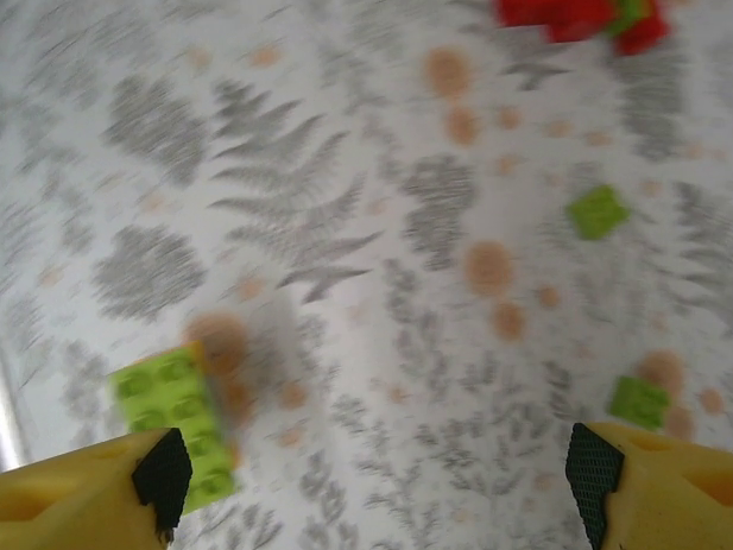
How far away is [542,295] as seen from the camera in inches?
13.64

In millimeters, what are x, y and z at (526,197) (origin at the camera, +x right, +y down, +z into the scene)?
(122, -59, 349)

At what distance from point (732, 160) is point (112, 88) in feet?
1.619

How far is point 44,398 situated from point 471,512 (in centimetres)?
28.1

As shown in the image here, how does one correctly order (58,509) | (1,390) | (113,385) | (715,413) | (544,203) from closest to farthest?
(58,509), (113,385), (1,390), (544,203), (715,413)

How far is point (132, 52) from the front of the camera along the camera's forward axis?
0.291 meters

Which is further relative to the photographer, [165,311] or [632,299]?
[632,299]

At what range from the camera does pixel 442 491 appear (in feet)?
1.047

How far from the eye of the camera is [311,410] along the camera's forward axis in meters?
0.303

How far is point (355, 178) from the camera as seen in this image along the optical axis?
1.046ft

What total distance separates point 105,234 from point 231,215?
7.5cm

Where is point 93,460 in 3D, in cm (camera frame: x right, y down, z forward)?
(-4.6, 3.1, 7.8)

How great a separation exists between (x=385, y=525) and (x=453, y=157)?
0.851ft

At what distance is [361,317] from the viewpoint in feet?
1.030

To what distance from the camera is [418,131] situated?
0.332m

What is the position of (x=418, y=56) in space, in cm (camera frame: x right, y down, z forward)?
(3.8, -16.0, 33.6)

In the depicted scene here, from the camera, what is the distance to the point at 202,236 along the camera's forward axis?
0.964 feet

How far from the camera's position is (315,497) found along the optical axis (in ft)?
0.983

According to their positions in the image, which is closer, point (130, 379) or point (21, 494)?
point (21, 494)

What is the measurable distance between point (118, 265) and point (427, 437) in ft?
0.750

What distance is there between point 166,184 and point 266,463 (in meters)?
0.187

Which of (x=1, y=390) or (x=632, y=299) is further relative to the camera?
(x=632, y=299)

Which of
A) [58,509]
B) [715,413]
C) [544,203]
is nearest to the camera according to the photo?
[58,509]
